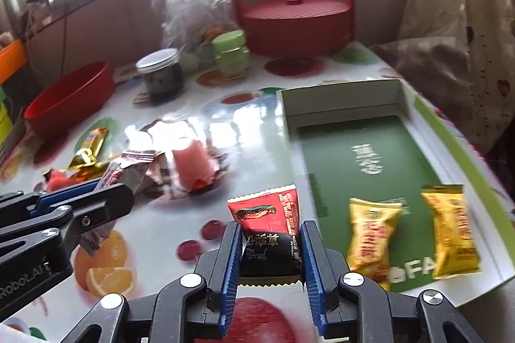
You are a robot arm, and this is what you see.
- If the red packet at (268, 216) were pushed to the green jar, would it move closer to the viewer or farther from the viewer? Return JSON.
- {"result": "farther"}
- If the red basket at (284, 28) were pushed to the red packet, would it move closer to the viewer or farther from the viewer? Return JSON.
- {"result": "closer"}
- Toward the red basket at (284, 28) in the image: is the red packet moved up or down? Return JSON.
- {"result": "up"}
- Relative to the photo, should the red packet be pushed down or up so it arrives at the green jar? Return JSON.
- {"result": "up"}
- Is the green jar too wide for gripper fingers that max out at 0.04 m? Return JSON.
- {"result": true}
